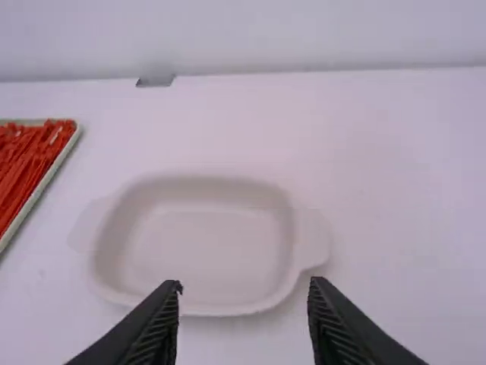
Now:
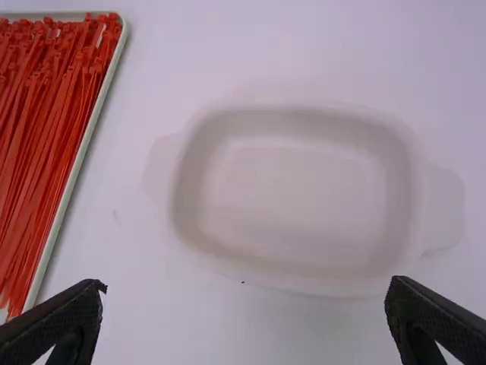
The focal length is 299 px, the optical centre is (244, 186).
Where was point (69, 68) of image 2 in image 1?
[22, 156]
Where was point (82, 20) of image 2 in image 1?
[42, 125]
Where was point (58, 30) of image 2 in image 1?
[19, 132]
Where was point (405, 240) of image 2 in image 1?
[287, 263]
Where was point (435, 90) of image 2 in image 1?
[311, 166]
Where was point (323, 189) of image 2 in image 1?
[231, 239]
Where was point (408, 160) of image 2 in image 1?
[287, 206]
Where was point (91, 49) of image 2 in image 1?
[45, 143]
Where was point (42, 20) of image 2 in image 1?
[5, 125]
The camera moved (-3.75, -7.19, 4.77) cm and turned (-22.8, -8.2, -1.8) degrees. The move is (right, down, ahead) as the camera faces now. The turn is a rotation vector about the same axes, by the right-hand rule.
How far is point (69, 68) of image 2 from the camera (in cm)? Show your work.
Match in image 1: (22, 156)
Lens distortion: small
With the camera's turn undone = (22, 156) rotated by (22.8, 8.2, 1.8) degrees = (63, 26)
Disparity in y = 26 - 68 = -42 px
Pixels from centre = 26 - 186 = -160 px
Depth = (focal length × move down - pixels from centre × move ahead) / disparity = (299 × (-7.19) - (-160) × 4.77) / (-42) = (-2149.81 - (-763.2)) / (-42) = -1386.61 / (-42) = 33.0 cm
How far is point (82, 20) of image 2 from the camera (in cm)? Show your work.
Match in image 1: (42, 125)
Lens distortion: small
With the camera's turn undone = (42, 125) rotated by (22.8, 8.2, 1.8) degrees = (74, -12)
Disparity in y = -12 - 20 = -32 px
Pixels from centre = -12 - 186 = -198 px
Depth = (focal length × move down - pixels from centre × move ahead) / disparity = (299 × (-7.19) - (-198) × 4.77) / (-32) = (-2149.81 - (-944.46)) / (-32) = -1205.35 / (-32) = 37.7 cm
